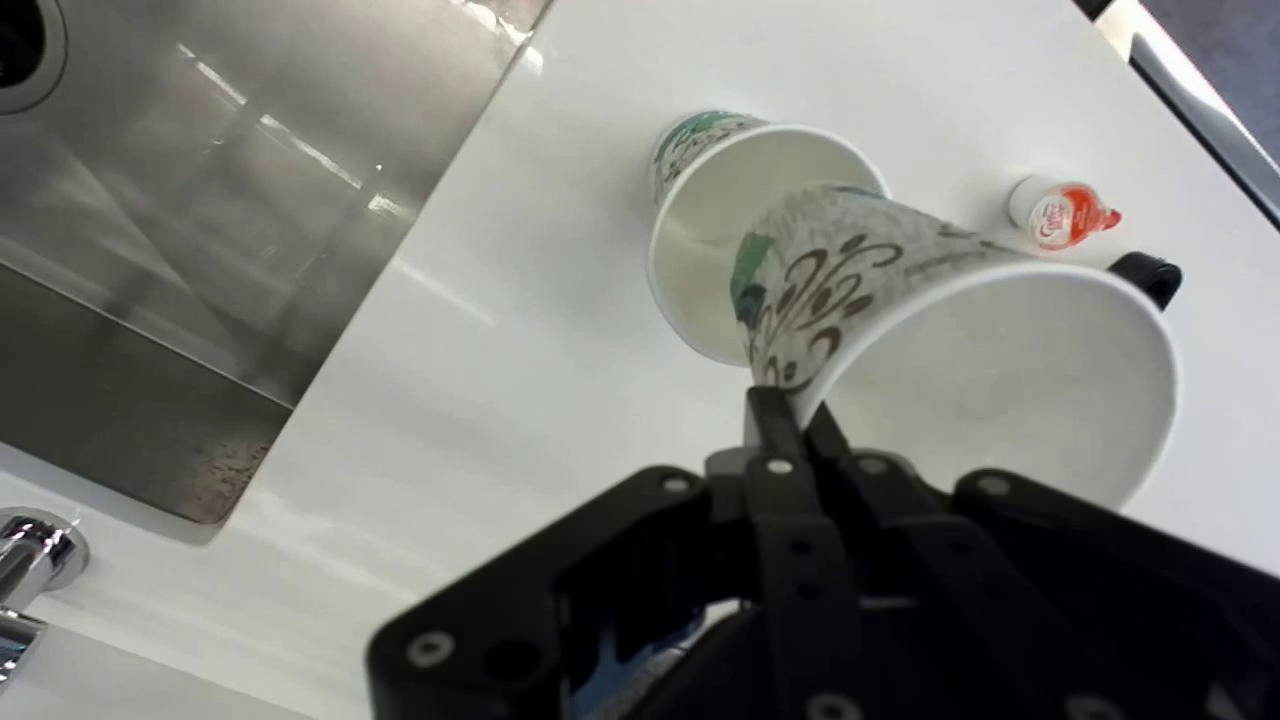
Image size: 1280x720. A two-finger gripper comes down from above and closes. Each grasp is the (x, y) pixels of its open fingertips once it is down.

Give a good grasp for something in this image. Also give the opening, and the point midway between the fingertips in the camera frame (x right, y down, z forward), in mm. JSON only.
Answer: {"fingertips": [[1017, 259], [1079, 158]], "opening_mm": 55, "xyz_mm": [203, -77, 371]}

